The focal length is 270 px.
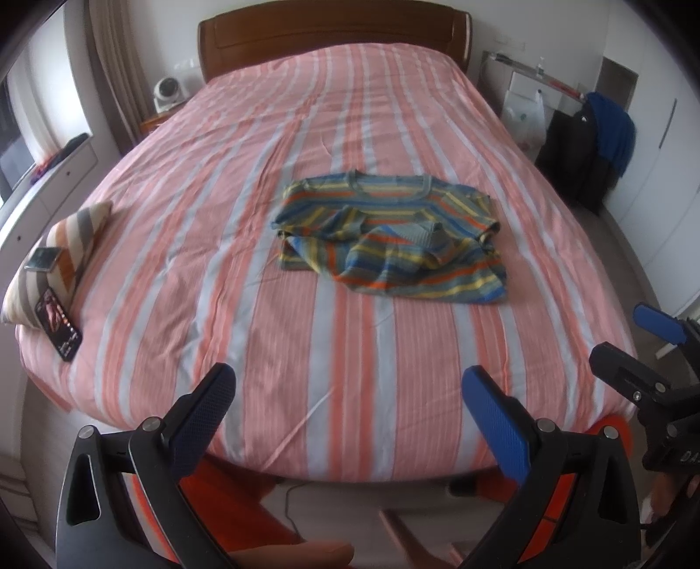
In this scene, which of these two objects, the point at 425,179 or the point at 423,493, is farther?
the point at 423,493

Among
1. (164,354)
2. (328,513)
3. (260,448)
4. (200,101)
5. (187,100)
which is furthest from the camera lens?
(187,100)

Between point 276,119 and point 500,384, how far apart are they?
973mm

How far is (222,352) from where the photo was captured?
1.099 ft

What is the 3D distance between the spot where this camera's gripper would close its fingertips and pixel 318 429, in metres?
0.216

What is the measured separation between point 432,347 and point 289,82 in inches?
57.43

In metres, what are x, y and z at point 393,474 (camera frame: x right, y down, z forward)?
(0.060, 0.242, 0.290)

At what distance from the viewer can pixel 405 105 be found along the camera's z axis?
0.885m

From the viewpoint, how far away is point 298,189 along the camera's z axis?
0.479m

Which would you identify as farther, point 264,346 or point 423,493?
point 423,493

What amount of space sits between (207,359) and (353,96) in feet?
3.718

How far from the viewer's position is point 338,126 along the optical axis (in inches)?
28.74

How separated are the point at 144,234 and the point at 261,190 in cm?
28.8

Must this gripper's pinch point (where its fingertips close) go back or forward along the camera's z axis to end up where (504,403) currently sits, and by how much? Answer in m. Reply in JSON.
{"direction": "back", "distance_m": 0.052}

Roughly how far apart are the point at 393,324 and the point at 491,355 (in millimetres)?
147

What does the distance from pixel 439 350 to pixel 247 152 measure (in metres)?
0.671

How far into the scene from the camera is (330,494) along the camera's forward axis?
632mm

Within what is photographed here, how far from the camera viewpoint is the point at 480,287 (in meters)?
0.373

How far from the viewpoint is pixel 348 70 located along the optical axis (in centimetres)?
110.0

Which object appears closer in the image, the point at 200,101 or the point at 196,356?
the point at 196,356

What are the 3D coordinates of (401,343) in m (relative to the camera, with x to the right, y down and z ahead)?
(0.071, 0.070, 0.342)

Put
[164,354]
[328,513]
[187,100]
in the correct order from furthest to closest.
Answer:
[187,100]
[328,513]
[164,354]

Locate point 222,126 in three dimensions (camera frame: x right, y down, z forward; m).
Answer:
(-0.454, -0.591, 0.776)

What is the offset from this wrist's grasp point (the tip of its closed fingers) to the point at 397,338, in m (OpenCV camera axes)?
(0.066, 0.030, 0.215)

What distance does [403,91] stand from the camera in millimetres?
1011

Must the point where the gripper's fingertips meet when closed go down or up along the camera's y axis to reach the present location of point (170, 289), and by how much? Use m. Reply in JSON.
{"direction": "up", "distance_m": 0.035}

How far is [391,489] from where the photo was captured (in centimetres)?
63.8
